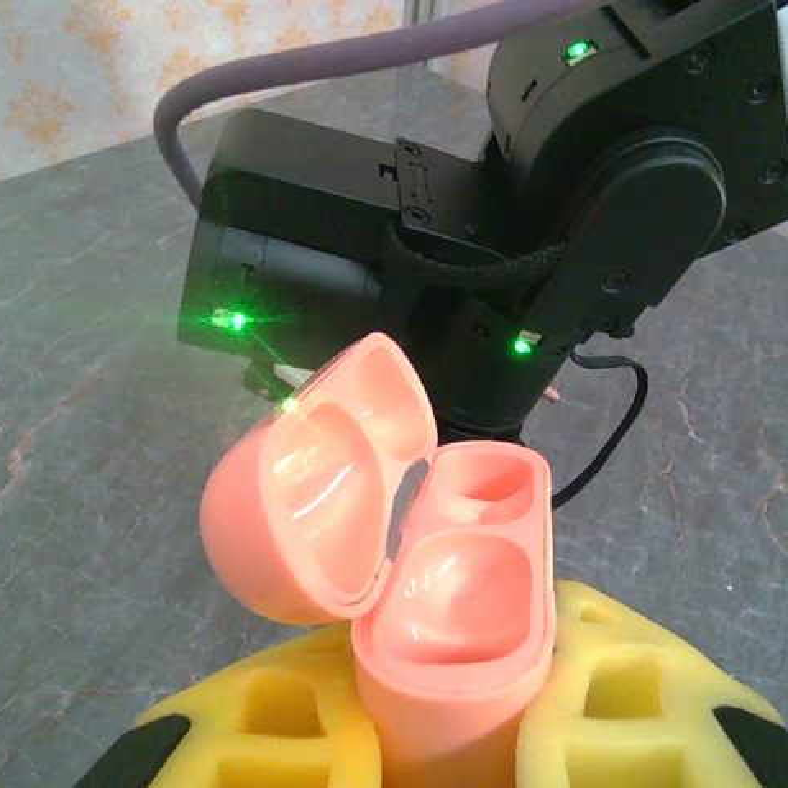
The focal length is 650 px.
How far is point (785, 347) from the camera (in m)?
0.534
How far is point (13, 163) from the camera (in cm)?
54.7
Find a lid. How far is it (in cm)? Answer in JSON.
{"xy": [266, 504], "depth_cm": 5.7}
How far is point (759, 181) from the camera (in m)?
0.157
